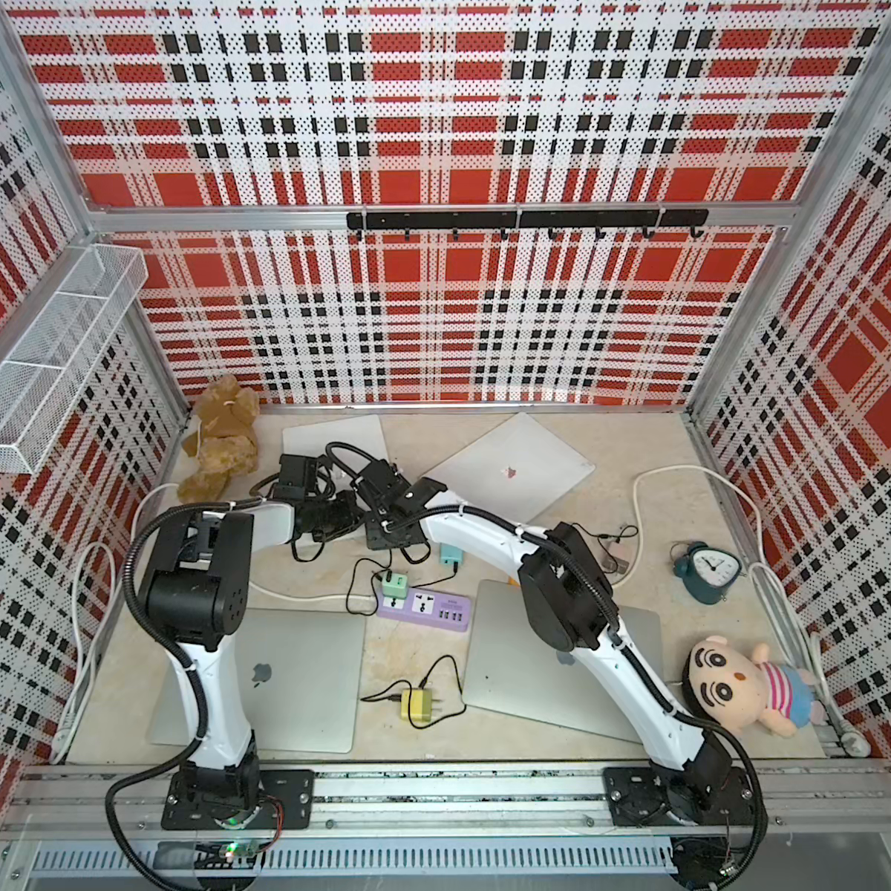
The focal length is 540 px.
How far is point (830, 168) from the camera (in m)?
0.84
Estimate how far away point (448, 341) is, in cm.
116.4
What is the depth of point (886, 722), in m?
0.79
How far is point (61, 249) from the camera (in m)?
0.87
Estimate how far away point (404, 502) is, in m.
0.77
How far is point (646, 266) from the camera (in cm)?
101.1
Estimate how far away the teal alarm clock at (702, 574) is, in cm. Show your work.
Edges: (696, 601), (708, 546)
Physical size ≈ 10.0 cm
Apparent size = √((708 − 696)² + (601 − 546)²) = 56 px
Depth = focal length × physical size ÷ apparent size = 540 × 10.0 ÷ 56 = 96.4 cm
